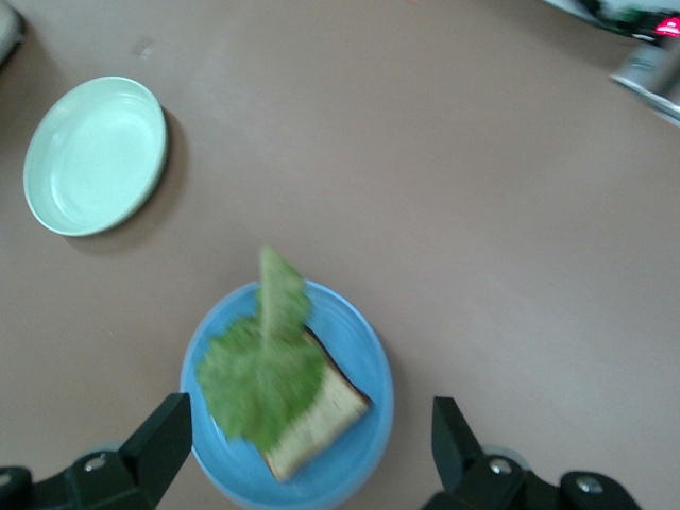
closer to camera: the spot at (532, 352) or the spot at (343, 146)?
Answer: The spot at (532, 352).
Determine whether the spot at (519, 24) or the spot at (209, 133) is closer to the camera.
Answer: The spot at (519, 24).
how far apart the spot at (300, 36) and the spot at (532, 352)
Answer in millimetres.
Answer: Around 408 millimetres.
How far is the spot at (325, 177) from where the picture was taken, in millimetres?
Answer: Around 418 millimetres.
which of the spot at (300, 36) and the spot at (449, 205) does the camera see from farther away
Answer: The spot at (300, 36).
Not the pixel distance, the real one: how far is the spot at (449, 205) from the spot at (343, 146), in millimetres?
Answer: Around 125 millimetres.
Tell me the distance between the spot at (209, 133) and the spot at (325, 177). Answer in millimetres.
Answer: Around 155 millimetres.
